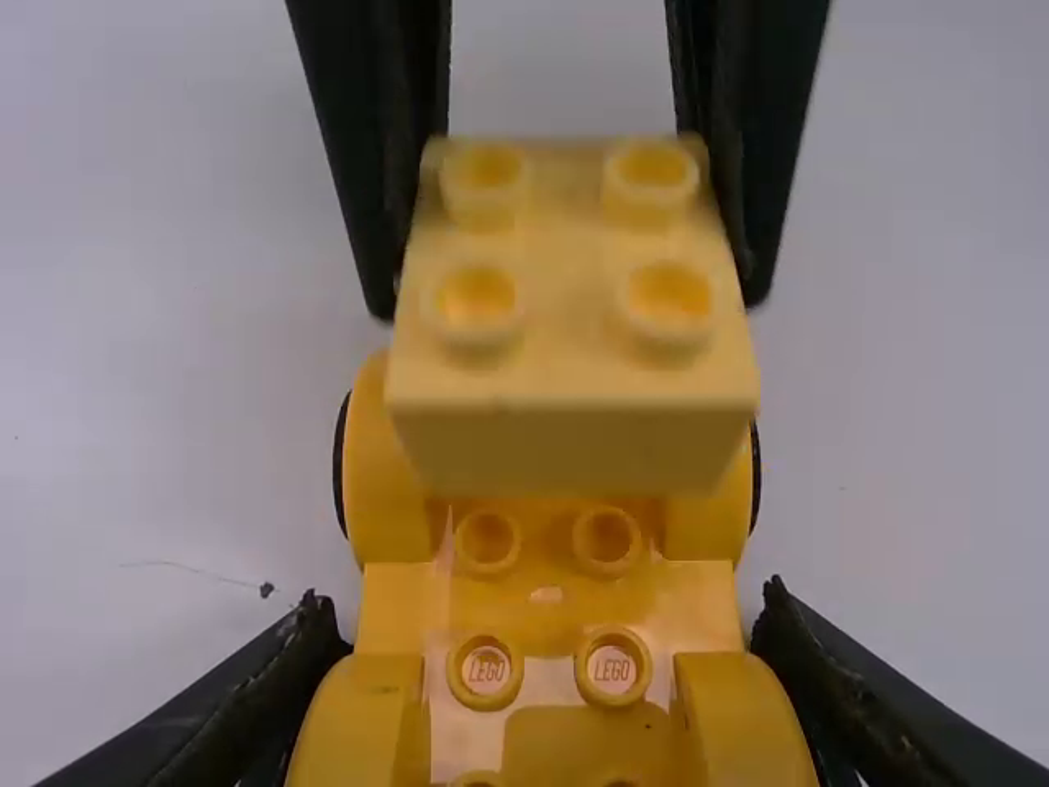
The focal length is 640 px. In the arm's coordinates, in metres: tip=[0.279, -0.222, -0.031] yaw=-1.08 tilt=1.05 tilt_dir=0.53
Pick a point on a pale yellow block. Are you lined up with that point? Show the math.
Pale yellow block: at (574, 356)
Going straight down, the gripper lands at: (541, 632)
Offset right in the image: about 0.007 m
Offset up in the image: about 0.012 m
Image right, in the arm's axes = (cos(yaw), sin(yaw)) = (cos(-1.08), sin(-1.08)) = (0.471, -0.882)
Image up, in the arm's axes = (-sin(yaw), cos(yaw)) = (0.882, 0.471)
Move = offset right * image right + offset up * image up = 0.007 * (0.471, -0.882) + 0.012 * (0.882, 0.471) = (0.014, -0.001) m
Goal = tip + move = (0.279, -0.222) + (0.014, -0.001) = (0.293, -0.223) m
Distance to move = sqrt(0.014^2 + (-0.001)^2) = 0.014 m
Lined up (within 0.02 m)? 0.014 < 0.02, so yes
